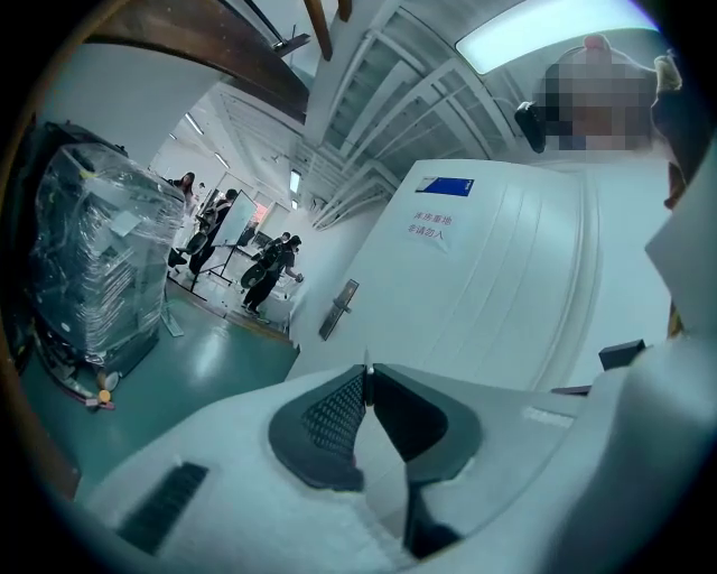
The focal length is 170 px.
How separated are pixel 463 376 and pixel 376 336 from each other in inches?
13.66

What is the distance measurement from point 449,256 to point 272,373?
1.756 m

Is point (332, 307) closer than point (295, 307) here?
Yes

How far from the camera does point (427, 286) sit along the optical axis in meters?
0.618

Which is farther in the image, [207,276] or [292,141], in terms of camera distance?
[207,276]

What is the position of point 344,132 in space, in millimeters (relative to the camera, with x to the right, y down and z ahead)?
(-187, -1780, 1577)

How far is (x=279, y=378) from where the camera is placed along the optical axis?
1425mm

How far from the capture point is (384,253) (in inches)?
31.35

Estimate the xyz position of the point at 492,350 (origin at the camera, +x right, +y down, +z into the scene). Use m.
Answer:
(0.393, 0.196, 0.412)

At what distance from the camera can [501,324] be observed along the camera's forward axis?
1.381 ft

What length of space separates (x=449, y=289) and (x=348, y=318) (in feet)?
1.507

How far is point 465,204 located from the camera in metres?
0.625

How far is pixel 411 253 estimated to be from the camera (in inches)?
27.87

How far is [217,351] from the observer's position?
1.220 m

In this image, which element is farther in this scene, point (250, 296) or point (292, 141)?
point (250, 296)

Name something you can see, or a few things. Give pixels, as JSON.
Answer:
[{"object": "key", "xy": [370, 371]}]

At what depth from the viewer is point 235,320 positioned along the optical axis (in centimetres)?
196.2

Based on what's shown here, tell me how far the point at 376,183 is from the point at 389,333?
1.761 metres
